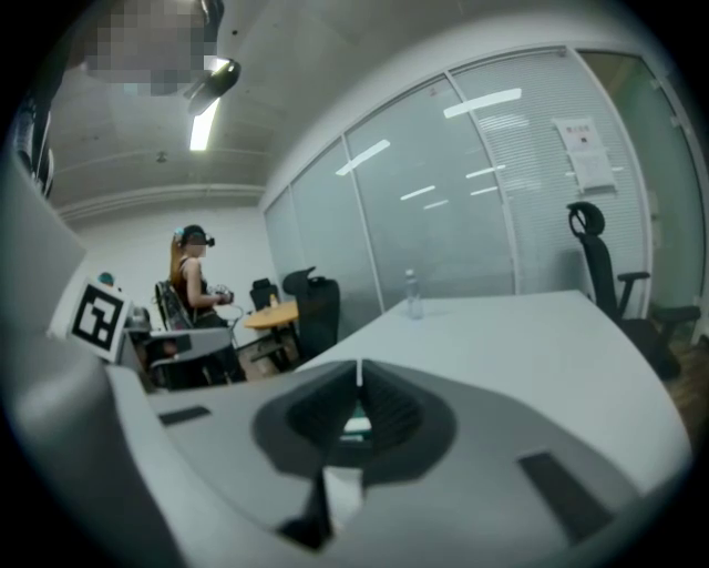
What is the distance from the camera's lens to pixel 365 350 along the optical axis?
1.934 feet

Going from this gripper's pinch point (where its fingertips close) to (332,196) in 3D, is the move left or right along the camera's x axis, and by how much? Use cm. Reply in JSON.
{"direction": "left", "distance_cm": 27.0}

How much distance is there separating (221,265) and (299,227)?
1.648 meters

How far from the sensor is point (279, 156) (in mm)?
2149

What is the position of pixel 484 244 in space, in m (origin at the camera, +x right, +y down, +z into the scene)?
(0.811, -0.222, 0.918)

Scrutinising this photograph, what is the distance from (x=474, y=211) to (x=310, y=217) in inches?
67.80

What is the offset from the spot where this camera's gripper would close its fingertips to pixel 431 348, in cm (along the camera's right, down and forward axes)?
(24.2, 17.4, 38.8)

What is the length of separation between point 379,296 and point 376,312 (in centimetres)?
17.9

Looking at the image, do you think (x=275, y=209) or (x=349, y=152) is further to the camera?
(x=275, y=209)

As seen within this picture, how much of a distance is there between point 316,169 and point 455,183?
5.011ft

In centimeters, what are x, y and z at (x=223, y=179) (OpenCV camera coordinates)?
(-250.6, -184.1, 228.7)

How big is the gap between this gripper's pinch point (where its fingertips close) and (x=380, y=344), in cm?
54.5

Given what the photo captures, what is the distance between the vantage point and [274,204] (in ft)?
8.160

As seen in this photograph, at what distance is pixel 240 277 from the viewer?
2.590 m

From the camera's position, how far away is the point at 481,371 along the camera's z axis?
1.085 feet

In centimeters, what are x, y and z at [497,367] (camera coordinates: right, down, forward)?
(34.7, 22.2, 31.6)

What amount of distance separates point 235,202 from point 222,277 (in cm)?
143.4

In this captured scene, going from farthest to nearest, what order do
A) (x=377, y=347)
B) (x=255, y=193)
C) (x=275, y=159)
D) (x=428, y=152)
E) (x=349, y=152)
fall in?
(x=255, y=193), (x=275, y=159), (x=349, y=152), (x=428, y=152), (x=377, y=347)

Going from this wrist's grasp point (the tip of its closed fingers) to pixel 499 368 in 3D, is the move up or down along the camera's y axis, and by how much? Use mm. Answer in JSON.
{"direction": "down", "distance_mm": 170}

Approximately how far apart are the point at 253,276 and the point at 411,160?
298.0 centimetres

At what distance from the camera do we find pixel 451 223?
1.024 meters

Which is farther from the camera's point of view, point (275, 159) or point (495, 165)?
point (275, 159)

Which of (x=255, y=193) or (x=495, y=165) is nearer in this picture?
(x=495, y=165)

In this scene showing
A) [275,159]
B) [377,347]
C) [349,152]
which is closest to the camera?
[377,347]

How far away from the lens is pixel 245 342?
99.40 inches

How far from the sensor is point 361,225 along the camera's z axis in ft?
4.902

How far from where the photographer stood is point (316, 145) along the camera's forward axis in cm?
164.4
